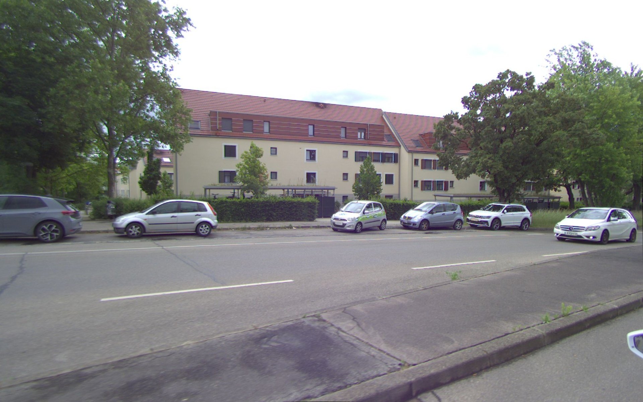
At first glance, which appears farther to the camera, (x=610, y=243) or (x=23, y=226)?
(x=610, y=243)

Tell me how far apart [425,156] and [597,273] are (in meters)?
40.6

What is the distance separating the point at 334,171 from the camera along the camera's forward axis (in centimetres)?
4234

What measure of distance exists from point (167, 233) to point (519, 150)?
77.1 feet

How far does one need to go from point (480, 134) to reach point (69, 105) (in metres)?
27.0

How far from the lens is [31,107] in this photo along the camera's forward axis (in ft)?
77.4

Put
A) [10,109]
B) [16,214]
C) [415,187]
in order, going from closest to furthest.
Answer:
[16,214], [10,109], [415,187]

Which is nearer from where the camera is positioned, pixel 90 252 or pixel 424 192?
pixel 90 252

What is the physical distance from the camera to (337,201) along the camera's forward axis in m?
41.1

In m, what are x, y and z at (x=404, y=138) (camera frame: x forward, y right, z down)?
(45.36, 11.08, -8.59)

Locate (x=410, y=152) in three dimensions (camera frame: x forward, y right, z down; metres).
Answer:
(44.29, 11.59, -6.59)

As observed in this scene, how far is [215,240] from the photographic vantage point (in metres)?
11.5

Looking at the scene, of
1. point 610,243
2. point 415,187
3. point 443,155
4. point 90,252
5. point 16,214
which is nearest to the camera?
point 90,252

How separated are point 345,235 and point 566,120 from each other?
1727 cm

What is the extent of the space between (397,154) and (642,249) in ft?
120

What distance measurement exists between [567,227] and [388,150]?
1250 inches

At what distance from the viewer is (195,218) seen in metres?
13.4

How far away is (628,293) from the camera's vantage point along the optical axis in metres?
5.13

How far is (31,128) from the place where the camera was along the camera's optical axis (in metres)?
25.1

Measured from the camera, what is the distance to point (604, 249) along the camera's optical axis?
10.1m

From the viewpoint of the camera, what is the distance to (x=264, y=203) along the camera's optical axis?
77.6ft

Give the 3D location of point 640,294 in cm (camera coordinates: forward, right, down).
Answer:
(528, 508, 140)

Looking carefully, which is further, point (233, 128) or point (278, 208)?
point (233, 128)
